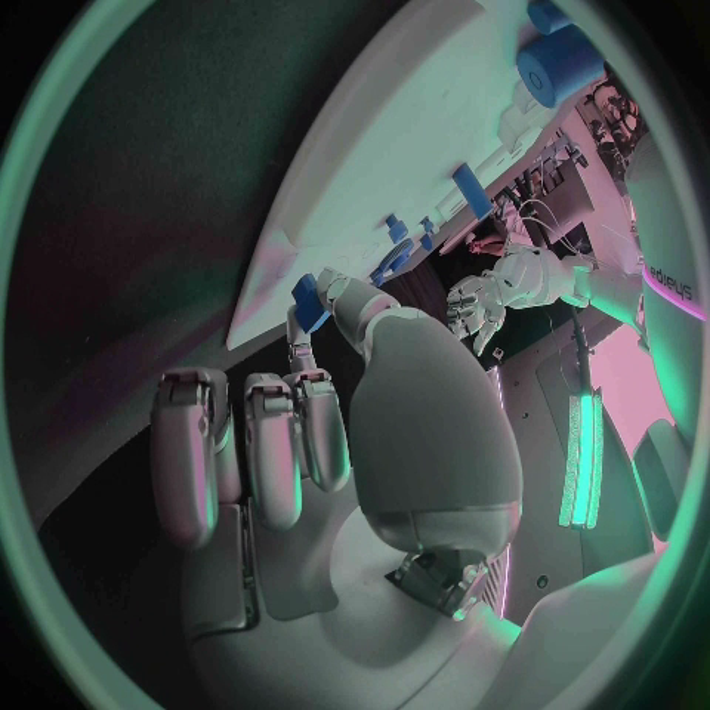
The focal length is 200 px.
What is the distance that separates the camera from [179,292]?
3.10 inches

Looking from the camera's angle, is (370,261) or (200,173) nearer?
(200,173)

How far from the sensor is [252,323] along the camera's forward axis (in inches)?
6.21

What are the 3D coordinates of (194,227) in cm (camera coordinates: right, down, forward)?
(-6.3, -4.2, 6.0)

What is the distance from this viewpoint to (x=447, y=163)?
0.339ft

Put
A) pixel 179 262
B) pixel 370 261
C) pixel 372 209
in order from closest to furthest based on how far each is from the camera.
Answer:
pixel 179 262 < pixel 372 209 < pixel 370 261

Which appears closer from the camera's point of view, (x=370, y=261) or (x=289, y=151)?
(x=289, y=151)

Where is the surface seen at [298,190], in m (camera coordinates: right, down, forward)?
(-0.022, -0.056, 0.073)

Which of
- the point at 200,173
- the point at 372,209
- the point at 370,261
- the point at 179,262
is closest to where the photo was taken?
the point at 200,173

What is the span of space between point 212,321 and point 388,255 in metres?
0.235

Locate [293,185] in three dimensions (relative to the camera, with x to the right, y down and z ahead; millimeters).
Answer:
(-24, -58, 72)

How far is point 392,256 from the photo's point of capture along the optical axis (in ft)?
0.891

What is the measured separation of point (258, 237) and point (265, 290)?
1.62 inches

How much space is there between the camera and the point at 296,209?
0.078m

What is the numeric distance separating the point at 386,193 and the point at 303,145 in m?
0.053

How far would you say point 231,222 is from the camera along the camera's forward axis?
0.074m

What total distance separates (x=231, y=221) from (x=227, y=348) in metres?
0.129

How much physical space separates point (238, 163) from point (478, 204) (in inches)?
6.28

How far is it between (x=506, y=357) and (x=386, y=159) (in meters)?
3.438

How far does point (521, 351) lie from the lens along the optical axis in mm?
2312

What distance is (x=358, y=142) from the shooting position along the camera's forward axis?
0.056 meters

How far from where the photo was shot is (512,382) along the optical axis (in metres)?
2.100
